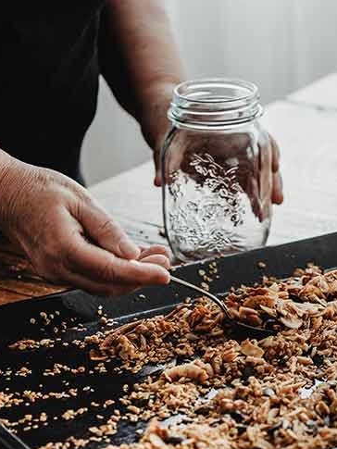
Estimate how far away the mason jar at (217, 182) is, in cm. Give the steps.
Edges: (212, 78), (224, 256)
True span parallel to the image plane ≈ 22.2 cm
Span in pixels = √((224 − 212)² + (256 − 78)²) = 178 px
Focal length ≈ 1100 px
Distance = focal length × true span ÷ span in pixels = 1100 × 22.2 ÷ 178 = 137.2 cm
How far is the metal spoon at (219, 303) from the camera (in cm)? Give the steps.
Edges: (169, 274), (266, 337)
True span parallel to the image plane ≈ 12.5 cm
Span in pixels = √((266 − 169)² + (337 − 274)²) = 116 px
Distance = focal length × true span ÷ span in pixels = 1100 × 12.5 ÷ 116 = 118.5 cm
